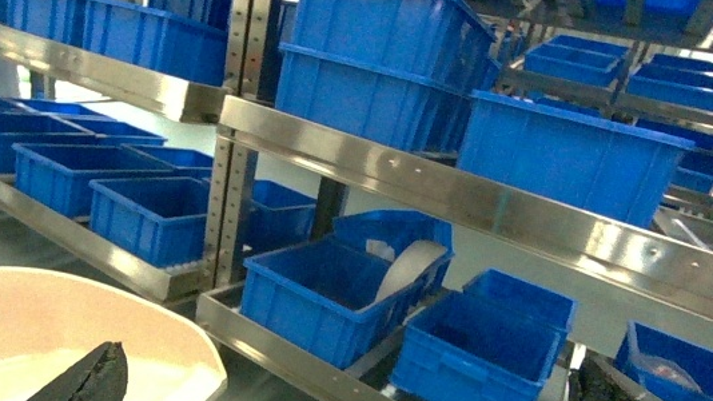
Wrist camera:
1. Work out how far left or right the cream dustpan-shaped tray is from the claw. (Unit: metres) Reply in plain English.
The lateral shift required before the jaws line up with the cream dustpan-shaped tray is 0.175 m left.
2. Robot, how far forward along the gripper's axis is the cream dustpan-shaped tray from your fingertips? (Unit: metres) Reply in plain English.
Only counting the approach direction, the cream dustpan-shaped tray is forward of the fingertip plane by 0.169 m.
